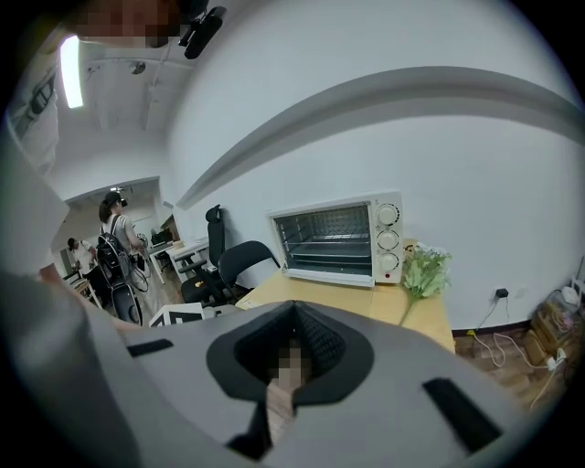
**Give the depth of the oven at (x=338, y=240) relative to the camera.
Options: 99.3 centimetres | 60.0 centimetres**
60.0 centimetres

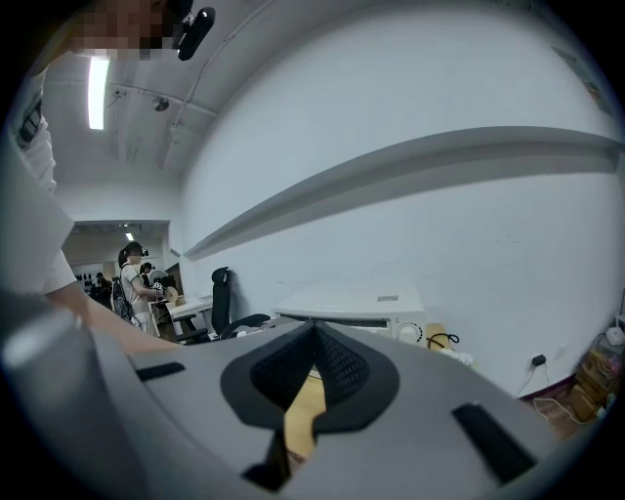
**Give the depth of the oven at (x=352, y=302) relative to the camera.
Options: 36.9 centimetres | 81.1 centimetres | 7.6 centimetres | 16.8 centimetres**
36.9 centimetres

